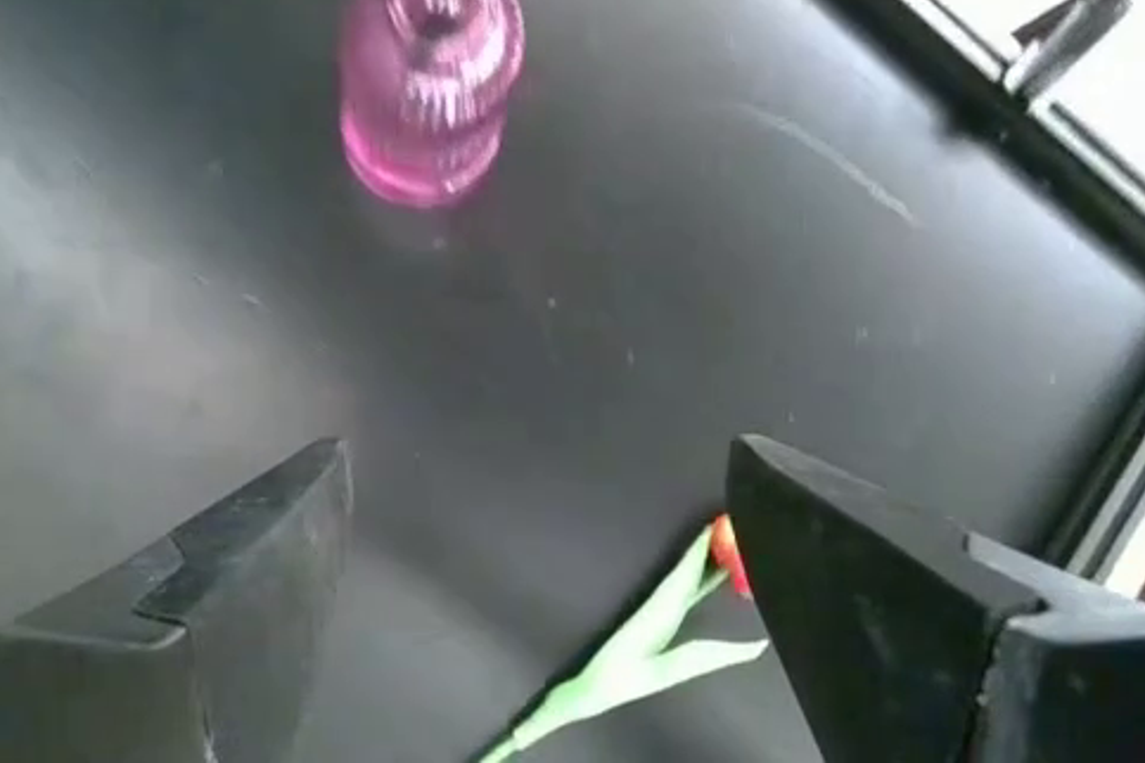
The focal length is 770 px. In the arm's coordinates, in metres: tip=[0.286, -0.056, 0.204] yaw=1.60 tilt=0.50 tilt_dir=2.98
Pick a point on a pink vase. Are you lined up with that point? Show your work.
Pink vase: pixel (430, 55)
Spot straight below the gripper: (453, 446)
Gap right in the image ~ -0.015 m
Gap up in the image ~ 0.123 m
Image right, in the arm's axes = (cos(yaw), sin(yaw)) = (cos(1.60), sin(1.60)) = (-0.029, 1.000)
Image up, in the arm's axes = (-sin(yaw), cos(yaw)) = (-1.000, -0.029)
Move = gap right * image right + gap up * image up = -0.015 * (-0.029, 1.000) + 0.123 * (-1.000, -0.029) = (-0.123, -0.019) m
Goal = tip + move = (0.286, -0.056) + (-0.123, -0.019) = (0.163, -0.075) m
Distance to move = sqrt((-0.123)**2 + (-0.019)**2) = 0.124 m
Lined up (within 0.02 m)? 0.124 >= 0.02, so no
